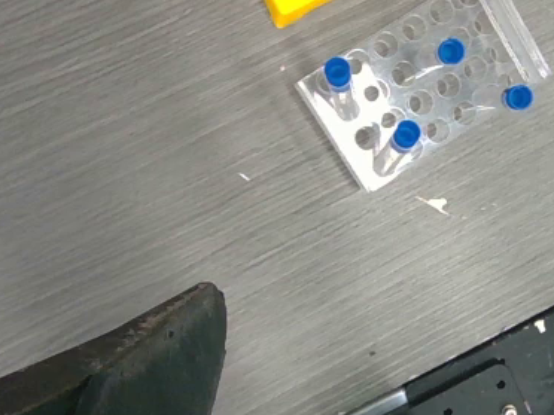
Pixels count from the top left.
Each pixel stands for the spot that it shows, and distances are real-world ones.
Q1. Distance, point (x=204, y=14) to point (x=233, y=400)?
A1. approx. 0.239 meters

Q2. Distance, point (x=276, y=177) to point (x=66, y=316)?
A2. approx. 0.151 meters

Q3. Distance, point (x=26, y=232) to point (x=326, y=290)?
A3. approx. 0.180 meters

Q4. I need to know: is point (x=326, y=290) over 0.91 meters from the camera?
A4. no

Q5. Distance of point (x=26, y=232) from the lens?
A5. approx. 0.413 meters

Q6. Range to point (x=276, y=177)?
A6. approx. 0.404 meters

Q7. Point (x=66, y=316) is how far from the camera?
A7. approx. 0.419 meters

Q8. distance camera point (x=233, y=400)
A8. approx. 0.423 meters

